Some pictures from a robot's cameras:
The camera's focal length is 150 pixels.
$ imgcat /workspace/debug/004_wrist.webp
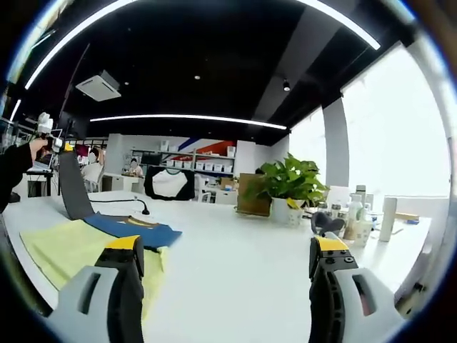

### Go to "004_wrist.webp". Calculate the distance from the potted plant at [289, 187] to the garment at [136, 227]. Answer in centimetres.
65.0 centimeters.

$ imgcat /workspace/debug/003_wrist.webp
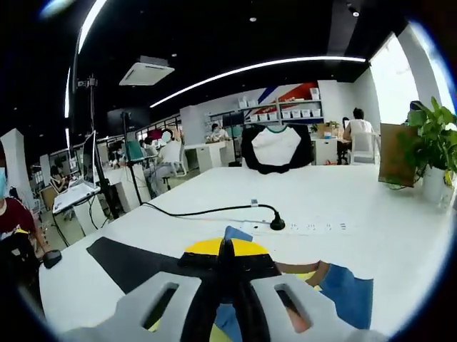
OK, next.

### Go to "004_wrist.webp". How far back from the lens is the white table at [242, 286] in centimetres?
21.2 centimeters.

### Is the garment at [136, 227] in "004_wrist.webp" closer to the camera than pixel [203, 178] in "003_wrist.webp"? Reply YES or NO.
YES.

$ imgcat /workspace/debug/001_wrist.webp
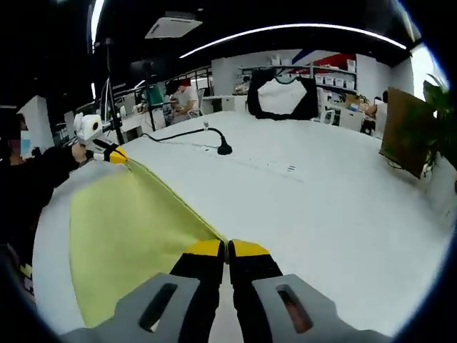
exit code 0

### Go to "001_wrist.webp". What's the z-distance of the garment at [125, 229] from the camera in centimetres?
17.0 centimeters.

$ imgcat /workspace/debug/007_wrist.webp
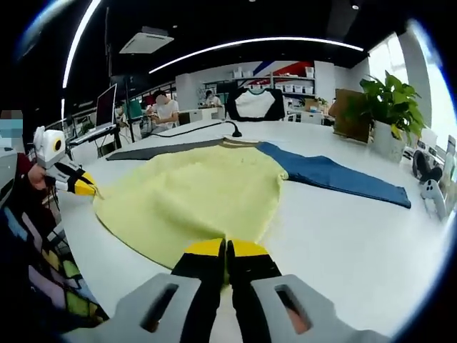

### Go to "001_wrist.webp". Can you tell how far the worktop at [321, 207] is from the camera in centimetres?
18.6 centimeters.

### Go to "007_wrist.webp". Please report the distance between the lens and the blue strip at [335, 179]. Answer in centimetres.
23.8 centimeters.

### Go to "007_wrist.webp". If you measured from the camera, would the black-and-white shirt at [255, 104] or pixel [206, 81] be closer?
The black-and-white shirt at [255, 104].

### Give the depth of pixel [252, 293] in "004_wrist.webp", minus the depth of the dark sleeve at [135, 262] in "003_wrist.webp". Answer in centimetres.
-5.4 centimeters.

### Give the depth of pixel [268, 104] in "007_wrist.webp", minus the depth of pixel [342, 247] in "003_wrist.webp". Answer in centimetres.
84.9 centimeters.

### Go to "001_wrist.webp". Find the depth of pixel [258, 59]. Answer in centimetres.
431.4 centimeters.

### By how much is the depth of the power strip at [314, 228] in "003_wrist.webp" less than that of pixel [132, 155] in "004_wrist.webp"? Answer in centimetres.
505.8 centimeters.

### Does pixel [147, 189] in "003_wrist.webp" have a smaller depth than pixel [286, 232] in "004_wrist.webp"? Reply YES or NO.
NO.

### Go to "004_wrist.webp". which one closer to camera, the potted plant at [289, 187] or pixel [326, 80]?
The potted plant at [289, 187].

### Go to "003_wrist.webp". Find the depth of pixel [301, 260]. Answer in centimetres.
21.5 centimeters.

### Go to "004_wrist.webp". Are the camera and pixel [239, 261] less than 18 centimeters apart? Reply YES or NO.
NO.

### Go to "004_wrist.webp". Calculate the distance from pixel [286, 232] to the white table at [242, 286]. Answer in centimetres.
39.8 centimeters.

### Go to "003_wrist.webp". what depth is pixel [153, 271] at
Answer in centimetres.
22.2 centimeters.

